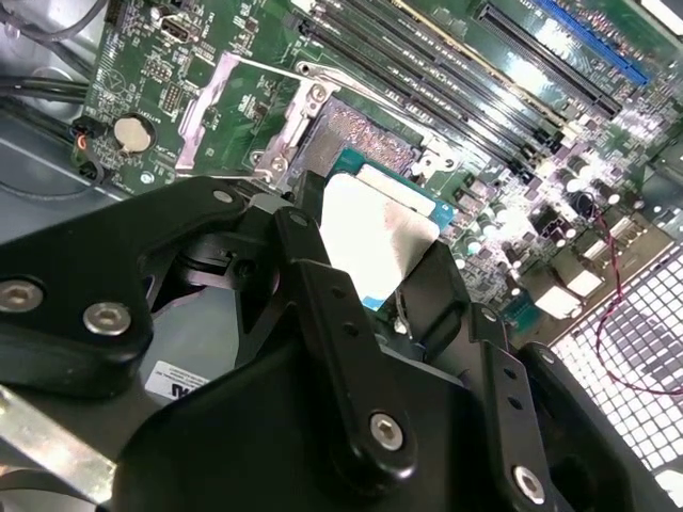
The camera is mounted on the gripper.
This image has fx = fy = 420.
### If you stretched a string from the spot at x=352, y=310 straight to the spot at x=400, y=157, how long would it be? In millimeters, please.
168 mm or so.

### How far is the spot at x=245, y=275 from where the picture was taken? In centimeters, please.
I'd estimate 11.1 cm.

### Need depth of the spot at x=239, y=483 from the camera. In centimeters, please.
Somewhere near 5.6 cm.

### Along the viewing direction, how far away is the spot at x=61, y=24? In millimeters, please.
Around 224 mm.

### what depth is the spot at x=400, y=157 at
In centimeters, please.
About 23.8 cm from the camera.

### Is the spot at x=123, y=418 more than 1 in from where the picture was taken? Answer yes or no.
yes

